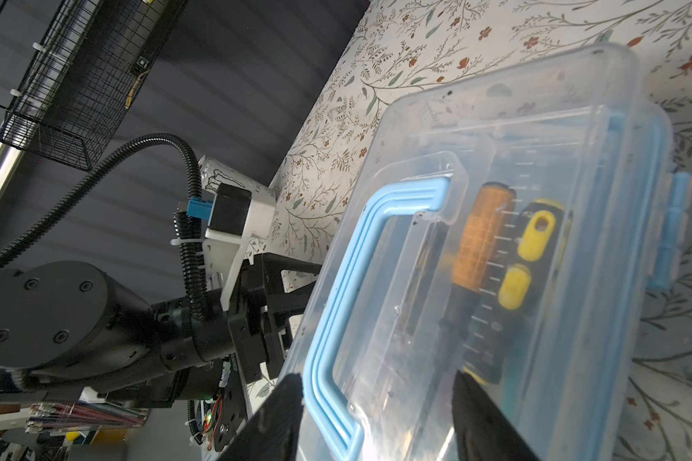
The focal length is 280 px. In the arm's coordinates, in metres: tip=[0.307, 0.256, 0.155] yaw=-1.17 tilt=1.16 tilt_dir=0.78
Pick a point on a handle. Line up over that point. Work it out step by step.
Handle: at (335, 331)
Spot straight below the gripper: (515, 399)
Gap right in the image ≈ -0.055 m
Gap up in the image ≈ 0.031 m
Image right, in the arm's axes = (cos(yaw), sin(yaw)) = (cos(-1.17), sin(-1.17)) = (0.390, -0.921)
Image up, in the arm's axes = (-sin(yaw), cos(yaw)) = (0.921, 0.390)
Move = gap right × image right + gap up × image up = -0.055 × (0.390, -0.921) + 0.031 × (0.921, 0.390) = (0.007, 0.063) m
New position = tip + move = (0.307, 0.256) + (0.007, 0.063) = (0.314, 0.319) m
Length of the move = √(0.007² + 0.063²) = 0.063 m
Lined up already (within 0.02 m)? 0.063 ≥ 0.02, so no
